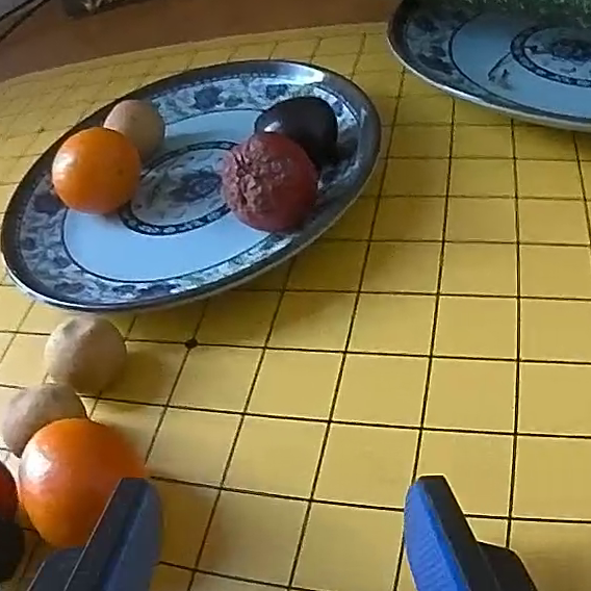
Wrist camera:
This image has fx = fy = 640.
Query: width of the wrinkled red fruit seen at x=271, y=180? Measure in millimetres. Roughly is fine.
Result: 29
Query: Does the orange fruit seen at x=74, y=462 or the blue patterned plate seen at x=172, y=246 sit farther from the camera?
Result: blue patterned plate
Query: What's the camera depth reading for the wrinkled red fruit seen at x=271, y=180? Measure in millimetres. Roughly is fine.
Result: 188
